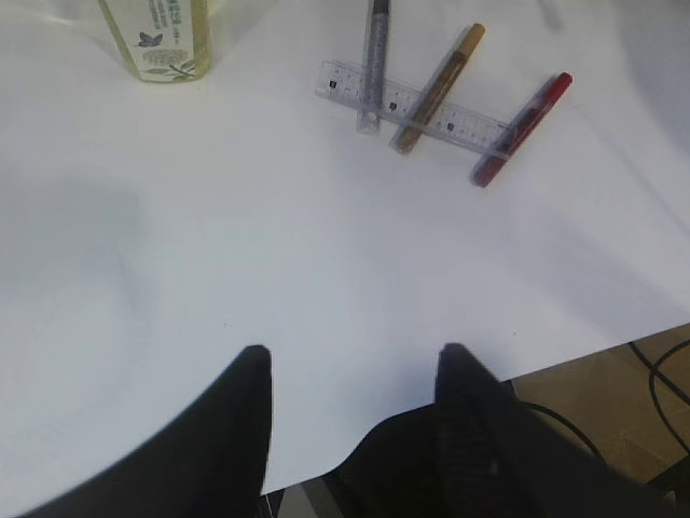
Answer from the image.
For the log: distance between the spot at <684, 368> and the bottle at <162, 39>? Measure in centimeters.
approx. 124.0 centimeters
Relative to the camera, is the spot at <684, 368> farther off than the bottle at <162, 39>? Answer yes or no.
yes
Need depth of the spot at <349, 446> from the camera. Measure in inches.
approx. 15.7 inches
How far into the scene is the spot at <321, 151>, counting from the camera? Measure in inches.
approx. 16.3 inches
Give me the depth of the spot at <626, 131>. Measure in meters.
approx. 0.476 meters
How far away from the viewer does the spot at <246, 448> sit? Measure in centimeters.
approx. 9.4 centimeters
